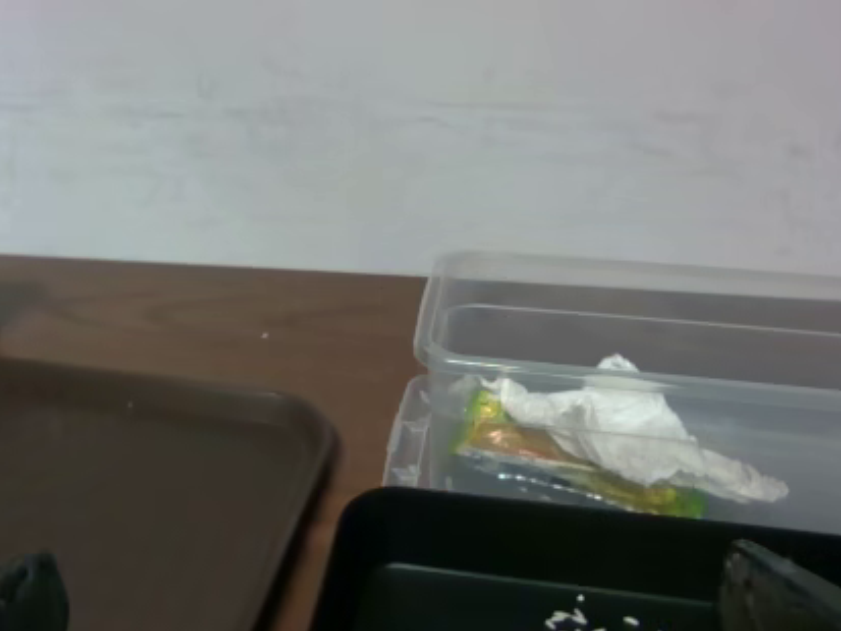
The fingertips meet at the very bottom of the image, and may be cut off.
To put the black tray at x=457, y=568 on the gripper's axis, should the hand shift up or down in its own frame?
down
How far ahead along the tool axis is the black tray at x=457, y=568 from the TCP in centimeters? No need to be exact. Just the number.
17
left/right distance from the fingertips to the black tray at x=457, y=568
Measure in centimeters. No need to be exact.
right 4
